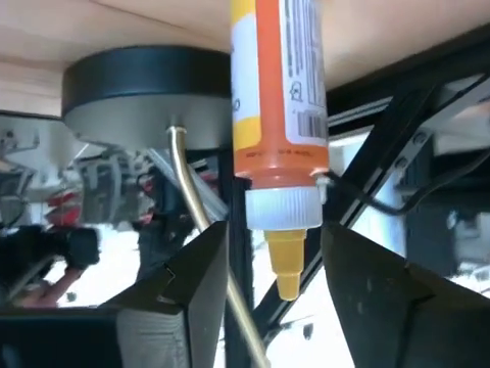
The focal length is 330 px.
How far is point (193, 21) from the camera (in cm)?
15.4
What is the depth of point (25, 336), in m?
0.034
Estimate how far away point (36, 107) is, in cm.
25.9
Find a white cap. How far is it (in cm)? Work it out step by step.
Location: (283, 209)
Opposite edges: (246, 211), (321, 206)
Size in pixels = sqrt((321 - 246)^2 + (211 - 206)^2) = 75 px
Real size: about 2.7 cm
Distance = focal length * real size / size in pixels = 330 * 2.7 / 75 = 11.9 cm
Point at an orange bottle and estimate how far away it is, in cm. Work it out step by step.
Location: (278, 71)
Opposite edges: (234, 150), (327, 147)
Size in pixels = sqrt((327 - 234)^2 + (150 - 147)^2) = 93 px
Real size: about 3.4 cm
Distance = focal length * real size / size in pixels = 330 * 3.4 / 93 = 12.1 cm
